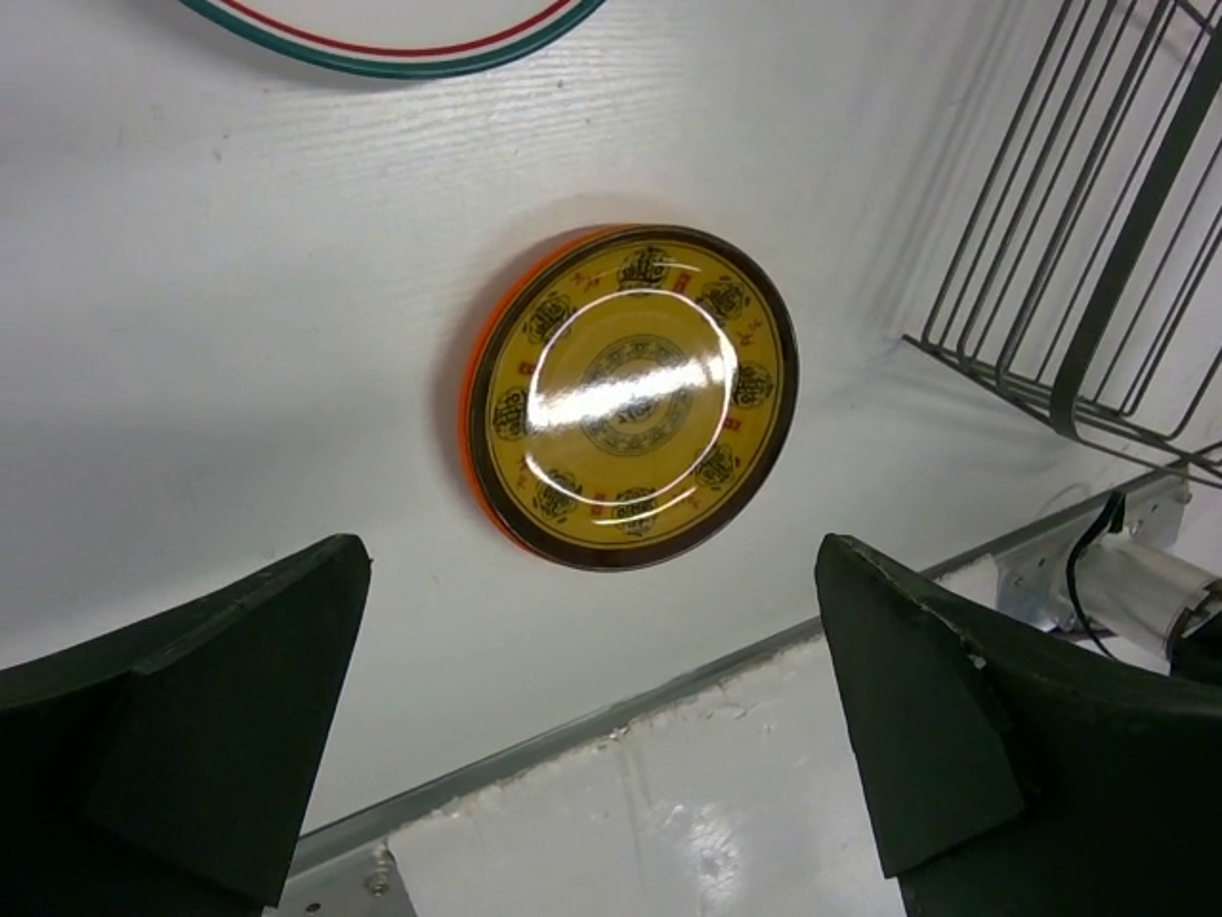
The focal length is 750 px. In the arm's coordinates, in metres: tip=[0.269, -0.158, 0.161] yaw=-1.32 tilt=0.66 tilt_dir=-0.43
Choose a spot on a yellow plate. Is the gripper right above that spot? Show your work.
Yellow plate: pixel (631, 392)
Where the gripper would land: (418, 370)
Error right in the image ~ 0.087 m
Error up in the image ~ -0.020 m
Image right, in the arm's axes = (cos(yaw), sin(yaw)) = (cos(-1.32), sin(-1.32)) = (0.248, -0.969)
Image up, in the arm's axes = (-sin(yaw), cos(yaw)) = (0.969, 0.248)
Move = error right * image right + error up * image up = 0.087 * (0.248, -0.969) + (-0.020) * (0.969, 0.248) = (0.002, -0.089) m
Target = tip + move = (0.269, -0.158) + (0.002, -0.089) = (0.271, -0.247) m
Length of the move = sqrt(0.002**2 + (-0.089)**2) = 0.089 m
Lined up (within 0.02 m)? 0.089 >= 0.02, so no
